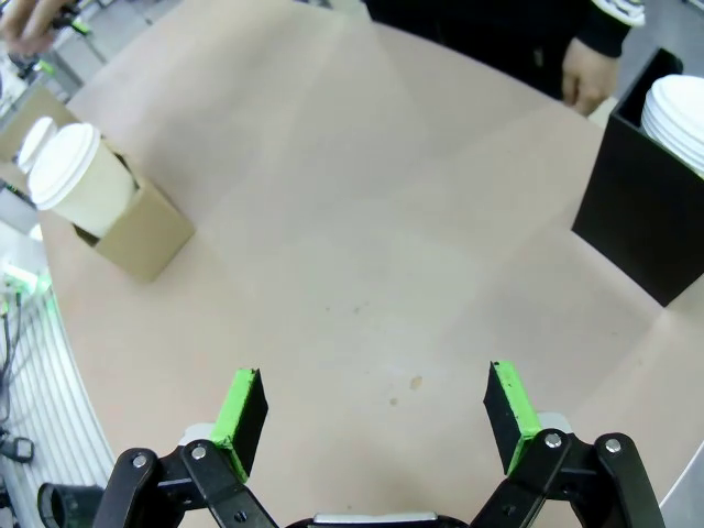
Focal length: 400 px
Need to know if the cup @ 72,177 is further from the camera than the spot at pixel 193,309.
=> no
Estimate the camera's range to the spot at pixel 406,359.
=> 30.7 centimetres
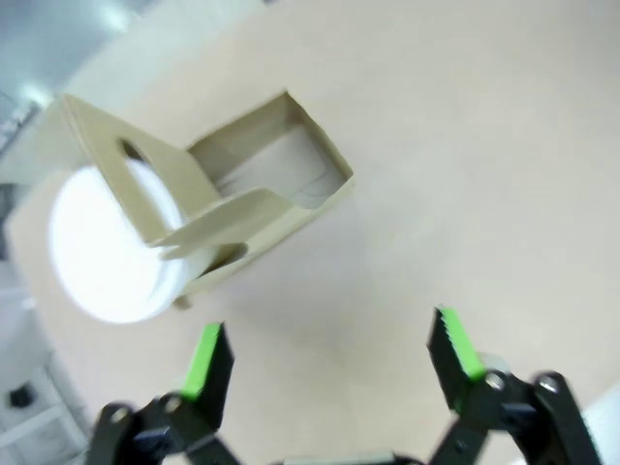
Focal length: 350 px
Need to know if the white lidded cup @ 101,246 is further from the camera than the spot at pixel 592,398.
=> no
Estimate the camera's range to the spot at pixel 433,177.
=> 31.4 centimetres
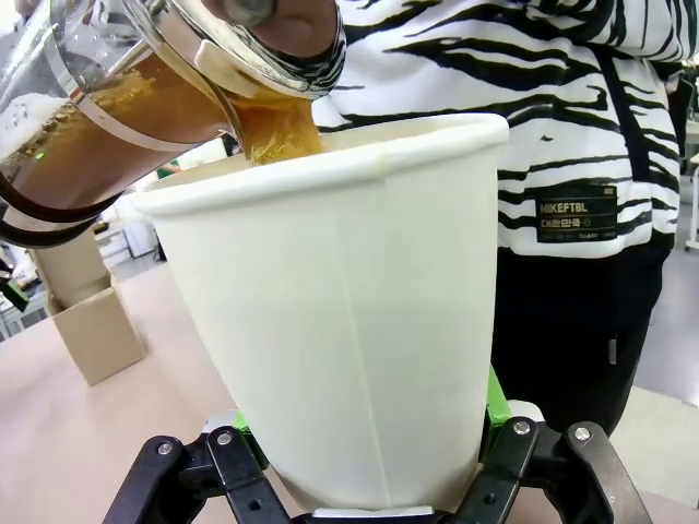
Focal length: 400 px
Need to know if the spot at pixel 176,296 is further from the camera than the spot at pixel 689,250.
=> no
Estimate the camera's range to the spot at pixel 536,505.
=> 15.6 centimetres
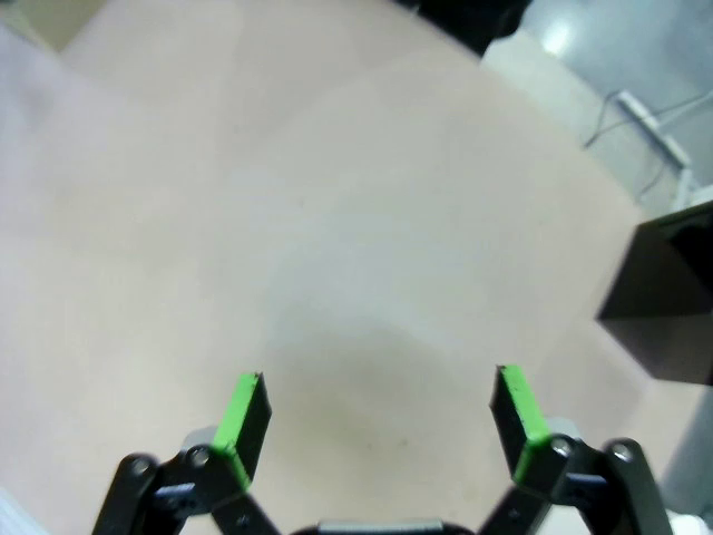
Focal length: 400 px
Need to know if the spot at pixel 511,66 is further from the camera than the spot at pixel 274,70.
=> yes
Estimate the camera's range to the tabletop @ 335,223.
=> 29.9 centimetres
